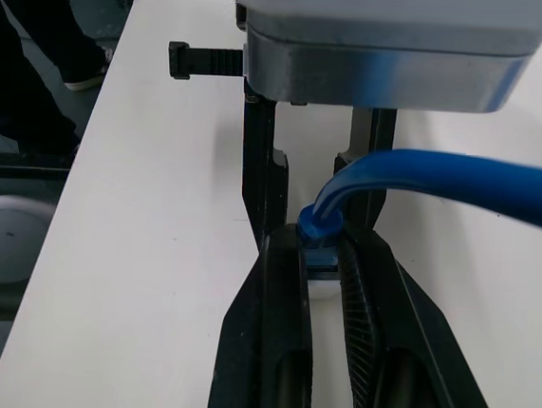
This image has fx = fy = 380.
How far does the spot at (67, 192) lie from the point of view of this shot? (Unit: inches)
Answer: Close to 7.1 in.
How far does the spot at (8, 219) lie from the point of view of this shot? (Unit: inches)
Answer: Close to 11.8 in.
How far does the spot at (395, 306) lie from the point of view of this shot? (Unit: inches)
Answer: Close to 2.5 in.
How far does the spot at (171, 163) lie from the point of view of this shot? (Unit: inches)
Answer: Close to 7.2 in.
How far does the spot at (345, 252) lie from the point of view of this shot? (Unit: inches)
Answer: Close to 3.2 in.
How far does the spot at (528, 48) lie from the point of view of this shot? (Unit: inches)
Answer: Close to 2.4 in.
